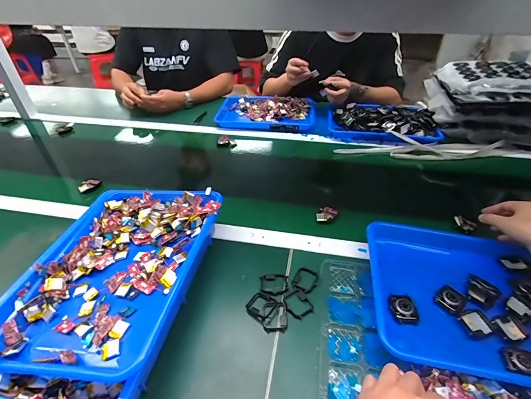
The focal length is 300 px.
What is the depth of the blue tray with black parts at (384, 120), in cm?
83.5
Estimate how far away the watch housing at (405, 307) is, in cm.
42.7
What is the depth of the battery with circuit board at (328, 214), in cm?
61.3
